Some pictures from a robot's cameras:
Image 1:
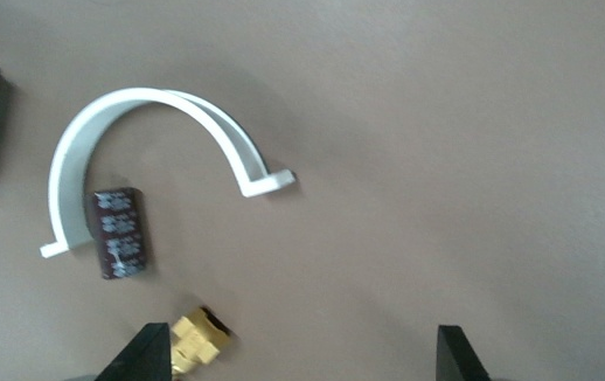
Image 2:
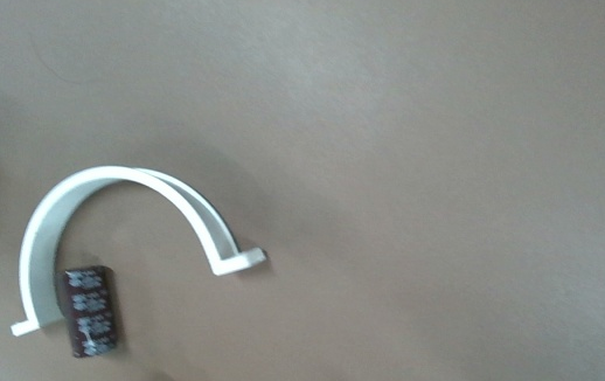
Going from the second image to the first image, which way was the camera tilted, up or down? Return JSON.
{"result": "down"}
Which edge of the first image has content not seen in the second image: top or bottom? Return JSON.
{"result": "bottom"}
